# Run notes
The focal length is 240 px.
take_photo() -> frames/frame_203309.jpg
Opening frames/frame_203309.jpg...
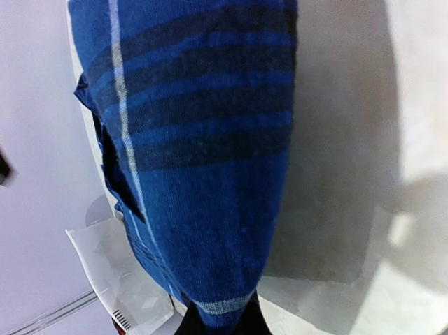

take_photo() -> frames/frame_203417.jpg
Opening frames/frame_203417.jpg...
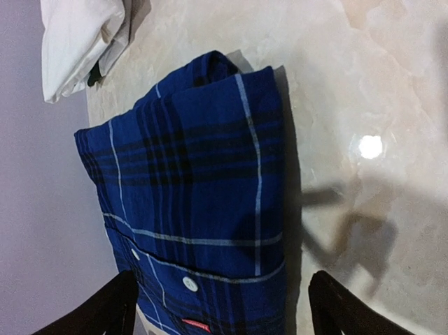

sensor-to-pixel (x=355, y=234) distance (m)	0.110
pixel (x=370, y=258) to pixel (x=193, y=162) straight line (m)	0.116
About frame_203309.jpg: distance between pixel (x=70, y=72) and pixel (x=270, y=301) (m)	0.639
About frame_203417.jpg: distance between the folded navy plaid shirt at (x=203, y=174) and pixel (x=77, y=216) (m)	0.457
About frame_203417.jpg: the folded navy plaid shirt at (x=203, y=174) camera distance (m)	0.140
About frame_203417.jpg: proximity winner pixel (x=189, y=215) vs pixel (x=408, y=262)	pixel (x=408, y=262)
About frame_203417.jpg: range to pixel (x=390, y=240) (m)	0.096
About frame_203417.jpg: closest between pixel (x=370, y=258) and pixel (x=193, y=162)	pixel (x=370, y=258)
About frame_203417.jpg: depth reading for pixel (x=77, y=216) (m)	0.455
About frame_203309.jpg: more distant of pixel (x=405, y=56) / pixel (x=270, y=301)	pixel (x=270, y=301)
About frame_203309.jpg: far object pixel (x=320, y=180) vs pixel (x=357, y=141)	pixel (x=320, y=180)
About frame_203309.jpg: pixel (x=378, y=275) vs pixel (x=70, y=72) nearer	pixel (x=378, y=275)
